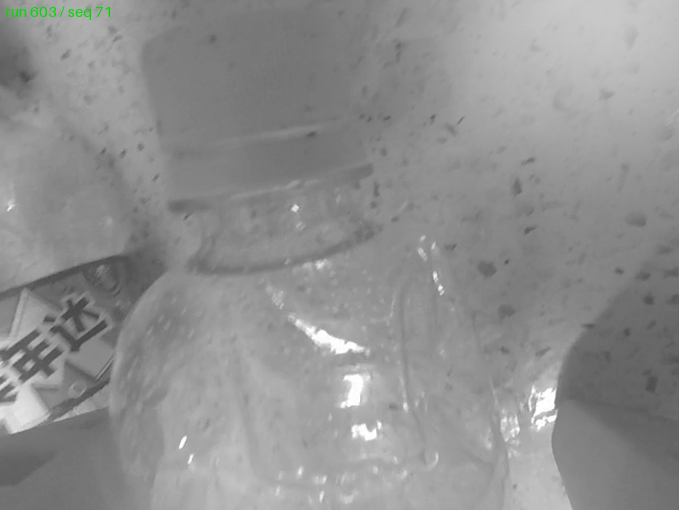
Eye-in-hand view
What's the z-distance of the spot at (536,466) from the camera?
0.101 metres

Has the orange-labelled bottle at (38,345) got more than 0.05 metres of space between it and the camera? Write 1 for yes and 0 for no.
1

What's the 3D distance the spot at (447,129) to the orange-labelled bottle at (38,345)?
0.103 metres

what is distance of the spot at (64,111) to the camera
0.133 metres

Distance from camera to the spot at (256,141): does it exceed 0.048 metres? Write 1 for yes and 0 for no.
1

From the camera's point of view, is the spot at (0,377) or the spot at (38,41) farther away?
the spot at (38,41)

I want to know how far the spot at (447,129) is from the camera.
0.085 metres

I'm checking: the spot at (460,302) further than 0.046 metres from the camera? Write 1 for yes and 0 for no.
1

